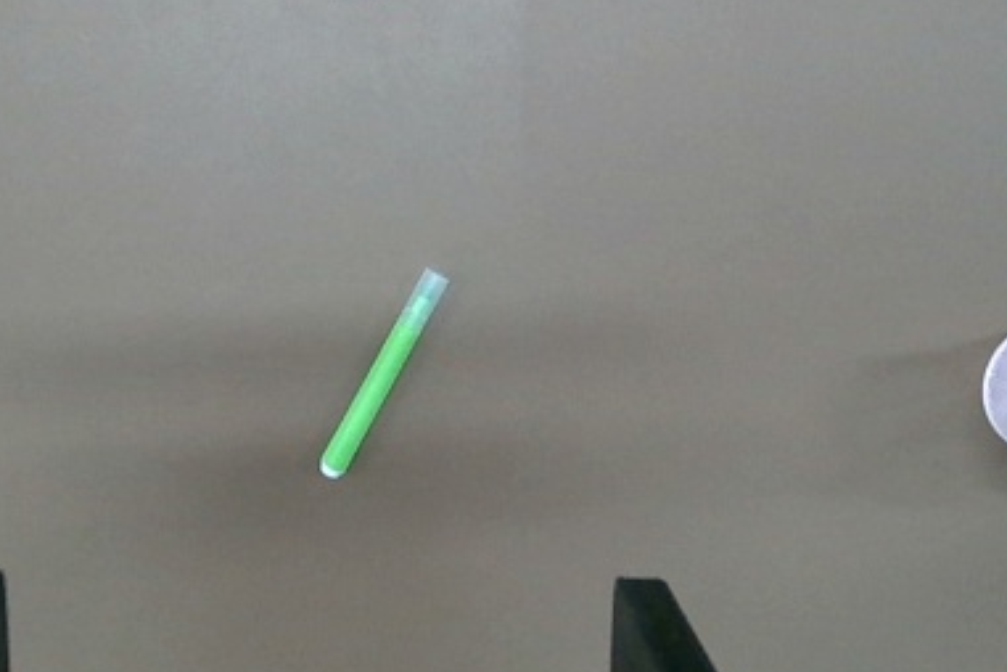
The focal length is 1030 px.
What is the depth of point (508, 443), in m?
0.595
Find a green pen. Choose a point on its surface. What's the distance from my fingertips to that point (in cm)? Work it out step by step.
Where the fingertips would meet: pixel (314, 597), depth ≈ 16.4 cm
Green pen: pixel (355, 424), depth ≈ 58.1 cm
Ahead = object depth − fingertip depth = 58.1 − 16.4 = 41.7 cm
Right of the fingertips ≈ -0.3 cm
Down from the fingertips ≈ 5.9 cm
Distance = √(ahead² + right² + down²) = √(41.7² + (-0.3)² + 5.9²) = 42.1 cm
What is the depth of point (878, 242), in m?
0.587
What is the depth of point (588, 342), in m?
0.590
